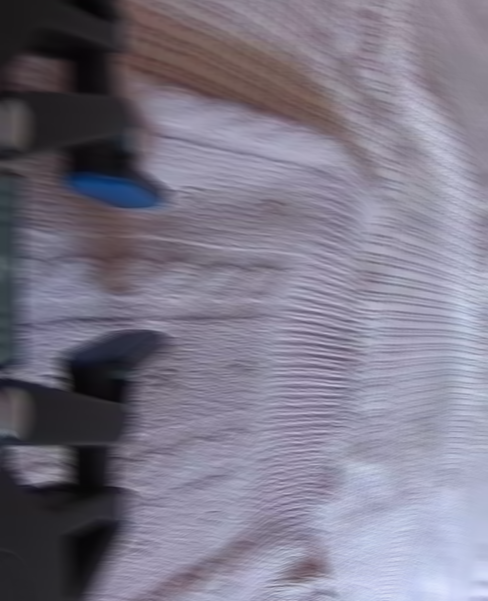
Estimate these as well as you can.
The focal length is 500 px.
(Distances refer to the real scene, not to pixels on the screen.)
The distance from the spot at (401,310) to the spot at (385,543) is 22.5 centimetres.
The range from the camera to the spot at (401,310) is 36.1 centimetres.
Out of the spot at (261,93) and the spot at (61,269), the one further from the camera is the spot at (261,93).
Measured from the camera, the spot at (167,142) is 18.3 centimetres away.
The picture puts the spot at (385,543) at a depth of 40.8 centimetres.
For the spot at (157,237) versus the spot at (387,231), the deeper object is the spot at (387,231).
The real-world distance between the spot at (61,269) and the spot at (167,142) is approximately 6.3 centimetres.
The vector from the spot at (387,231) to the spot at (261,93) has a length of 14.0 centimetres.
